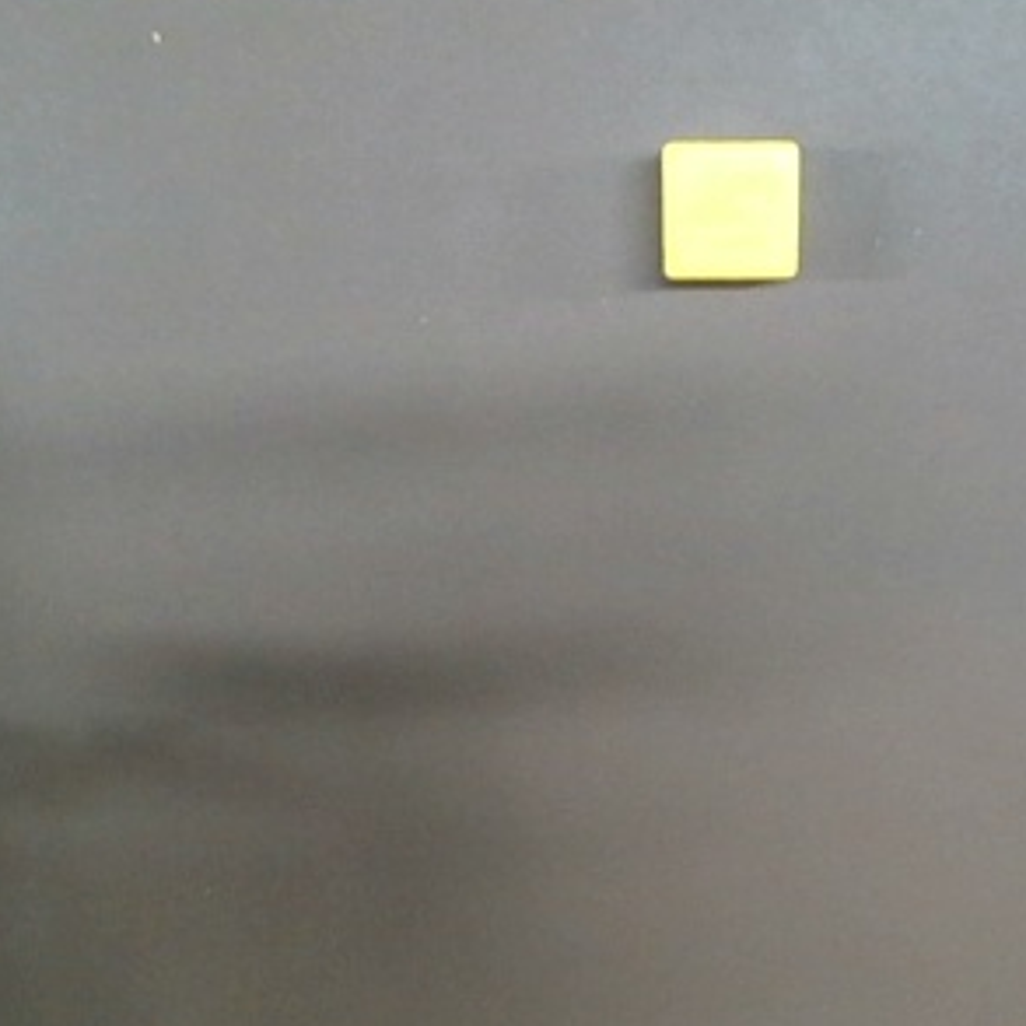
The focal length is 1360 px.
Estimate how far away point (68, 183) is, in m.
0.55
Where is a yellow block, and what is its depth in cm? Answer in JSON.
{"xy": [730, 187], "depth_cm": 50.6}
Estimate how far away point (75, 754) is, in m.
0.62
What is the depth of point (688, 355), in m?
0.56
